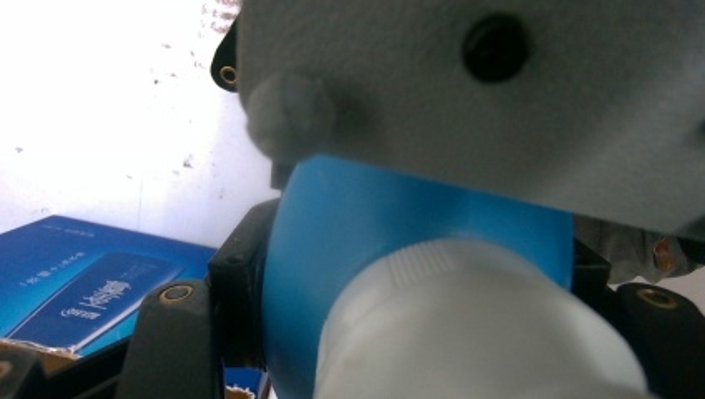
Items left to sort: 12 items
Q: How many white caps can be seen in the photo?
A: There is one white cap.
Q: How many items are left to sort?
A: 12 items
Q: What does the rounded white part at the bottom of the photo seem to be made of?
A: Smooth plastic
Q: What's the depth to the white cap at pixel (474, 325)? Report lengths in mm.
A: 50mm
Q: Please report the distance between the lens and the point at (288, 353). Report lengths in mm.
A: 84mm
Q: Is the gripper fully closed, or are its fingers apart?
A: Apart, around an object
